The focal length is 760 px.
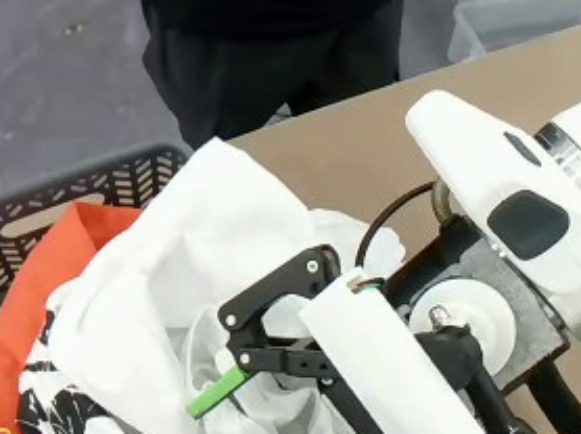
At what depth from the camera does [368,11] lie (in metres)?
0.944

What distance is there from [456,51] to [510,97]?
3.860 feet

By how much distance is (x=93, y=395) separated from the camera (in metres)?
0.362

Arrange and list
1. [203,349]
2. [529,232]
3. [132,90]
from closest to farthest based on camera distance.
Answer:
1. [529,232]
2. [203,349]
3. [132,90]

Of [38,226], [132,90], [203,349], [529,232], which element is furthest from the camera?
[132,90]

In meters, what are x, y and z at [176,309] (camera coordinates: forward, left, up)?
(0.391, 0.060, -0.048)

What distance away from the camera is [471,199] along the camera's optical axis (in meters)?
0.250

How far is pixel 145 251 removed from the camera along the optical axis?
1.275 ft

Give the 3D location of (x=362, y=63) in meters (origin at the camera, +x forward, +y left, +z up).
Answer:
(1.020, -0.099, 0.211)

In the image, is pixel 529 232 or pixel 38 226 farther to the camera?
pixel 38 226

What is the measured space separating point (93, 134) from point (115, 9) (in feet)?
1.342

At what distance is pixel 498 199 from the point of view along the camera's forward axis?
246 millimetres

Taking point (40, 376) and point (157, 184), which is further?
point (157, 184)

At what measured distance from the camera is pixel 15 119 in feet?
5.660

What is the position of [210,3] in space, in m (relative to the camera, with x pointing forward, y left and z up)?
(0.859, 0.094, 0.251)

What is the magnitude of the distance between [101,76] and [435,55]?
860 mm

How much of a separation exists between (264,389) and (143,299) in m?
0.084

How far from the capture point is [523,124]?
2.462ft

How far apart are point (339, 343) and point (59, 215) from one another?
37.9 cm

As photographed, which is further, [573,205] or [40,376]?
[40,376]

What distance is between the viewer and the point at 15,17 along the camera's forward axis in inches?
74.05

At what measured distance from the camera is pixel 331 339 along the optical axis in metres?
0.234

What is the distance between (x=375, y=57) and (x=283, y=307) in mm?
745
